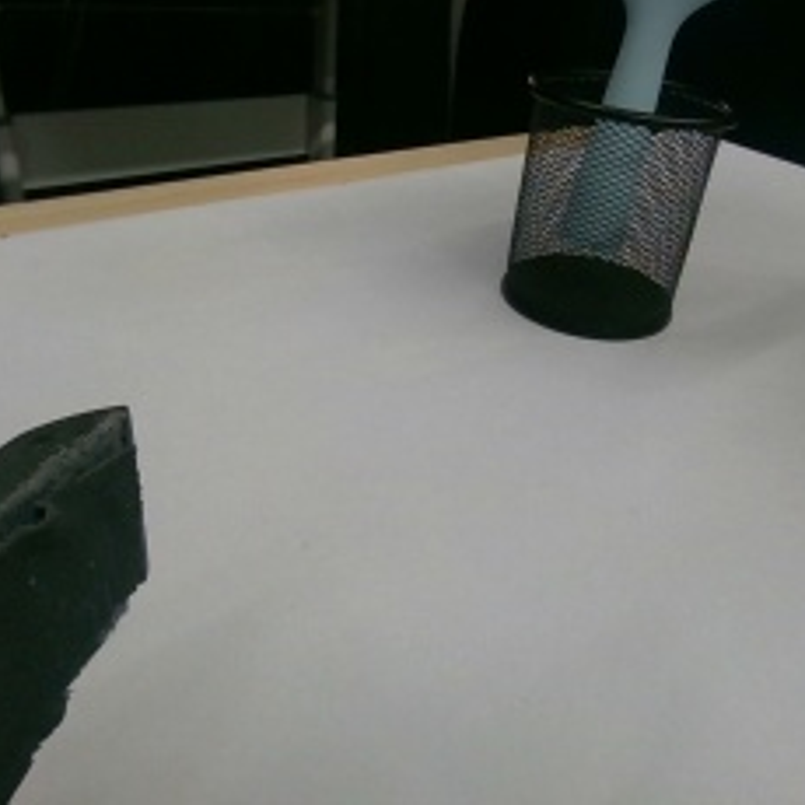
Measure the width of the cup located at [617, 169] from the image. I'd put it at 76 mm.
